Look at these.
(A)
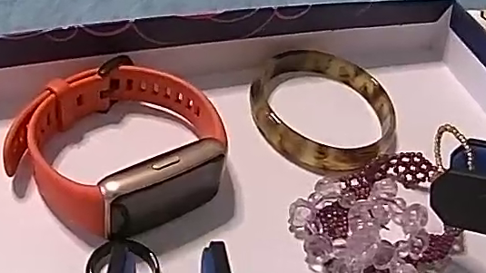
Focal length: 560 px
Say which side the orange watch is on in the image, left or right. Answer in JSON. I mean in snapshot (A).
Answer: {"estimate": "left"}
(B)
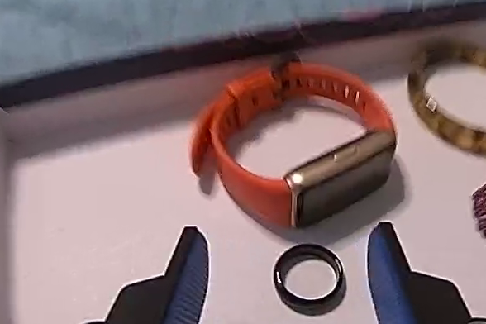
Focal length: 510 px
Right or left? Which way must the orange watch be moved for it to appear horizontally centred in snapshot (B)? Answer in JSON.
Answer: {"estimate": "left"}
